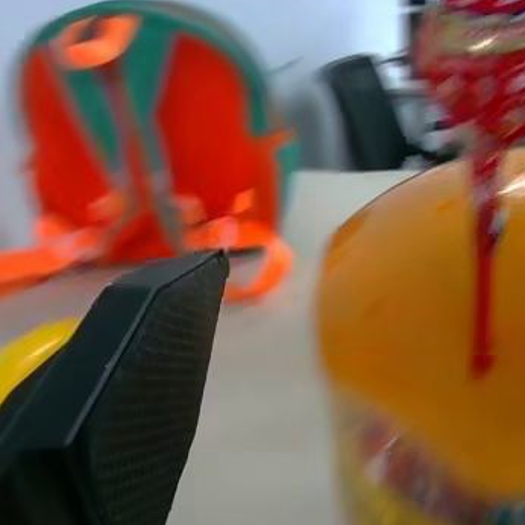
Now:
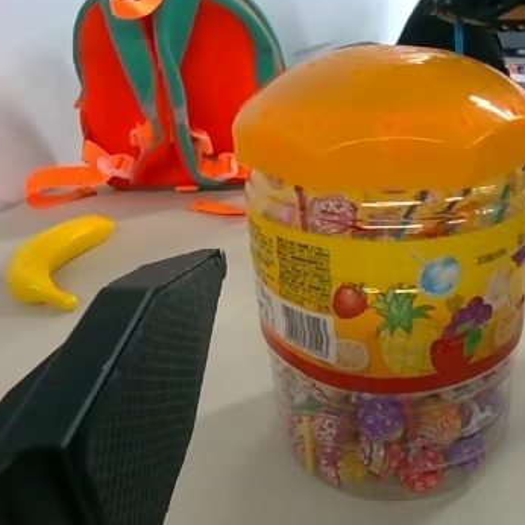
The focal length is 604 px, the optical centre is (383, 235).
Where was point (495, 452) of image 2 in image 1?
out of view
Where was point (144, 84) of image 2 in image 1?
[110, 146]
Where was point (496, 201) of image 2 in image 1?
out of view
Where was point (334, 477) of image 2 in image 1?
out of view
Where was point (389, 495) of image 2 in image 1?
out of view
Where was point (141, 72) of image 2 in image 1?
[105, 131]
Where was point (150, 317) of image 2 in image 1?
on the gripper
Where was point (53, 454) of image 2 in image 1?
on the gripper
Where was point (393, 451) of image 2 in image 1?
out of view
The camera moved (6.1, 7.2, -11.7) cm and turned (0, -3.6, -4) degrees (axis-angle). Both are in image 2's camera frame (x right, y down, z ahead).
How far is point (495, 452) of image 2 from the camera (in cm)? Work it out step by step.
Match in image 1: out of view, so can't triangulate
Estimated depth ≈ 29.0 cm
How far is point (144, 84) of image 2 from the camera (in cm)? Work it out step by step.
Match in image 1: (110, 146)
Lens distortion: small
Without the rotation = (110, 146) rotated by (0, 3.6, 4) degrees = (161, 131)
Parallax in y = 131 − 84 = 47 px
Pixels from centre = 131 − 235 = -104 px
Depth = (focal length × move down − pixels from centre × move ahead) ÷ parallax = (604 × 7.2 − (-104) × (-11.7)) ÷ 47 = (4348.8 − 1216.8) ÷ 47 = 3132 ÷ 47 = 66.6 cm
